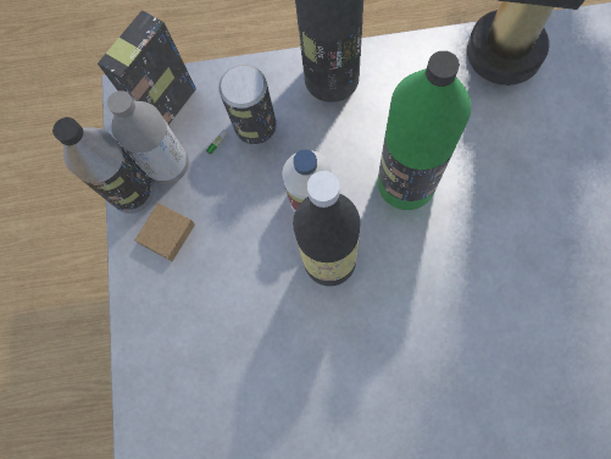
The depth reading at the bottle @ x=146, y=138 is twenty-eight inches.
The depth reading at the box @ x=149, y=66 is twenty-nine inches.
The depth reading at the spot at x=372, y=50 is thirty-five inches.
